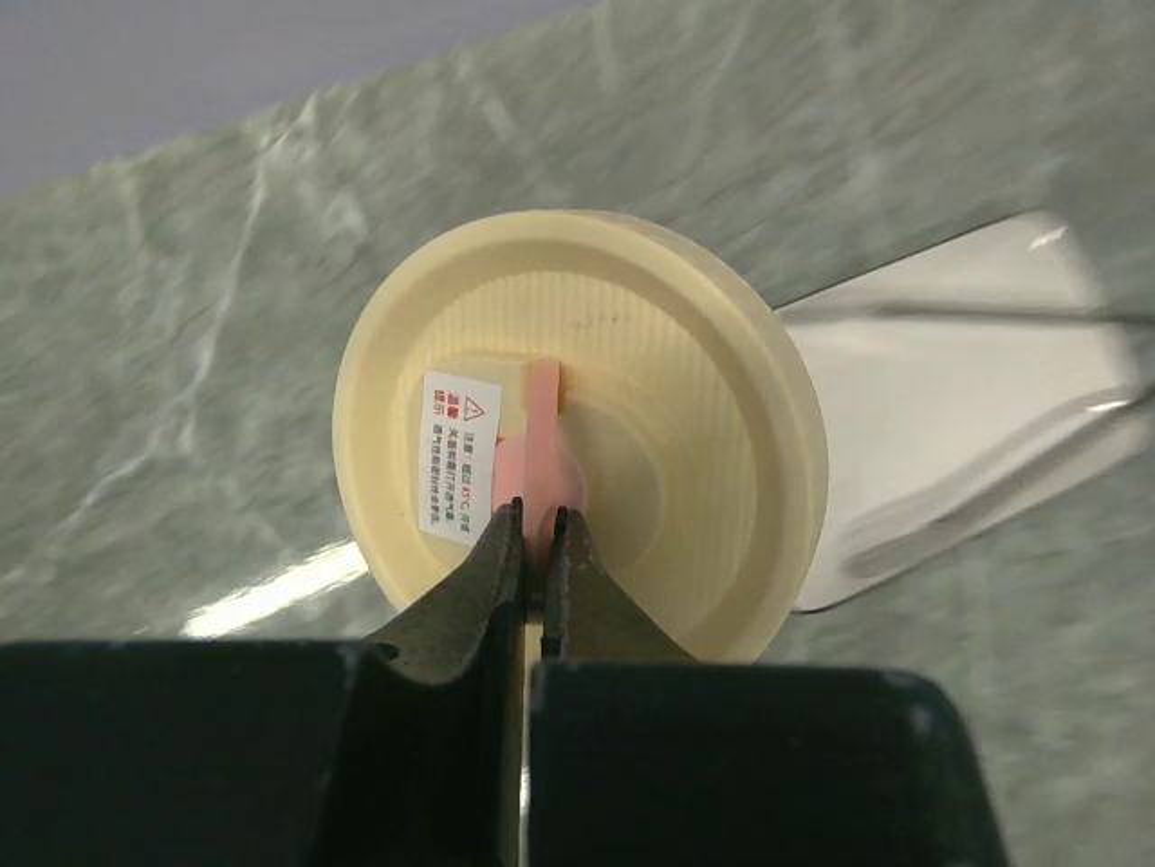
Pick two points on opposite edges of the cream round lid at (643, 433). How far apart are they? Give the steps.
Actual span ≈ 10.6 cm
Opposite edges: (339, 383), (825, 463)
Apparent span = √((825 - 339)² + (463 - 383)²) = 493 px
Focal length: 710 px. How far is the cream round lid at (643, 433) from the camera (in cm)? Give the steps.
Depth = focal length · actual span / apparent span = 710 · 10.6 / 493 = 15.3 cm
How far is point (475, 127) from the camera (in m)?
0.396
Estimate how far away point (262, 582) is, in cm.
35.3
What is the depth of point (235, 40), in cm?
37.9
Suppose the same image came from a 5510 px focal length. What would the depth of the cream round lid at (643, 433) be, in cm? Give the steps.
Depth = focal length · actual span / apparent span = 5510 · 10.6 / 493 = 118.5 cm
